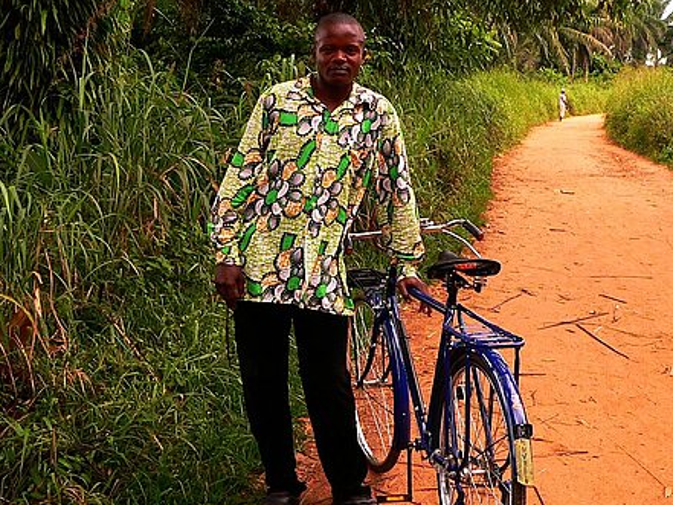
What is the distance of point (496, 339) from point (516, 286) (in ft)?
13.5

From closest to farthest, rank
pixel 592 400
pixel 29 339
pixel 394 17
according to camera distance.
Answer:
pixel 29 339
pixel 592 400
pixel 394 17

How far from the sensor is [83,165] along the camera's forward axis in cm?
469

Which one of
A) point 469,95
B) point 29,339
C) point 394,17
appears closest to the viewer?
point 29,339

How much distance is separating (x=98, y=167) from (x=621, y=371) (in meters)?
3.09

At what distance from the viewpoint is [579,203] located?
10015 mm

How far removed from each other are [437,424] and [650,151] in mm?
12286

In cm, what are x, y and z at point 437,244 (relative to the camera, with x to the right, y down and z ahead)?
(84, -6, 717)

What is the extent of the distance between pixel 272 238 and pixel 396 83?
7.01 m

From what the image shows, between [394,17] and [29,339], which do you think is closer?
[29,339]

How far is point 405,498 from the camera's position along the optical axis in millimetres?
3246

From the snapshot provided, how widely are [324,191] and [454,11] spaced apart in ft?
19.8

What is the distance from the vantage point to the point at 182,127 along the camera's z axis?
530cm

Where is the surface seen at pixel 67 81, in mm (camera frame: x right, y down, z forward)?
(-1492, -953, 5000)

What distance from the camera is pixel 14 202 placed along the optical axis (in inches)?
156

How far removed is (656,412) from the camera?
4.34 meters

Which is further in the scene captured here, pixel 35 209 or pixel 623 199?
pixel 623 199

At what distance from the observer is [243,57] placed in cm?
827

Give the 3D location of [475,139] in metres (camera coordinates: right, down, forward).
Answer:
(1.92, -1.56, 11.96)

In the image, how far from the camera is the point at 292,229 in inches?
119

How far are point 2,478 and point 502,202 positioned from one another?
25.1ft

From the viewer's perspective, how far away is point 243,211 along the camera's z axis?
10.1 feet

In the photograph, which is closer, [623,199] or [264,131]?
[264,131]
